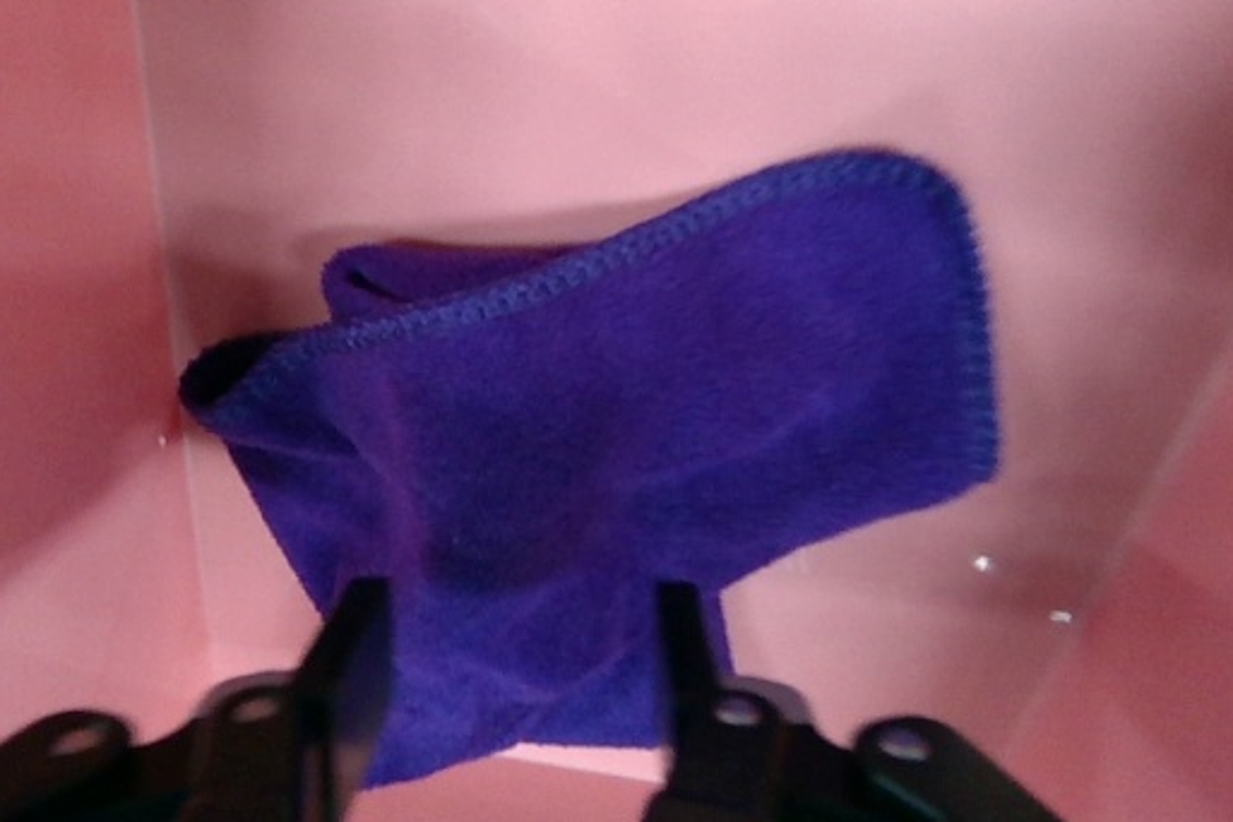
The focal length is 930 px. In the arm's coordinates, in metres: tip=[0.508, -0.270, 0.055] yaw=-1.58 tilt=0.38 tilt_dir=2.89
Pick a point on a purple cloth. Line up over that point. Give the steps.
Purple cloth: pixel (527, 436)
Spot straight below the gripper: (537, 582)
Error right in the picture: about -0.002 m
Error up in the picture: about 0.025 m
Picture right, in the arm's axes = (cos(yaw), sin(yaw)) = (cos(-1.58), sin(-1.58)) = (-0.009, -1.000)
Picture up, in the arm's axes = (-sin(yaw), cos(yaw)) = (1.000, -0.009)
Move = error right * picture right + error up * picture up = -0.002 * (-0.009, -1.000) + 0.025 * (1.000, -0.009) = (0.025, 0.002) m
New position = tip + move = (0.508, -0.270) + (0.025, 0.002) = (0.533, -0.268) m
Length of the move = sqrt(0.025^2 + 0.002^2) = 0.025 m
Lined up already (within 0.02 m)? 0.025 >= 0.02, so no
